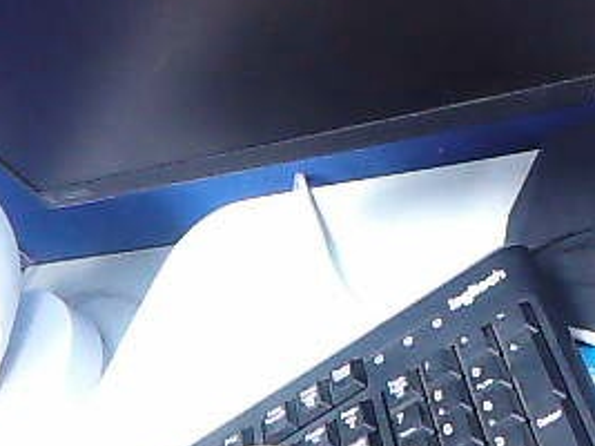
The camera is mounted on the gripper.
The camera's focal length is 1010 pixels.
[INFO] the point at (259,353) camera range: 56.1 cm
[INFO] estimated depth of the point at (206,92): 38.9 cm
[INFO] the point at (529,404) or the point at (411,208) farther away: the point at (411,208)
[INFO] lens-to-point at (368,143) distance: 38.3 cm
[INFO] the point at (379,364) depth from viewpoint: 44.8 cm
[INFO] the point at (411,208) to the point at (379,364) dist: 13.7 cm
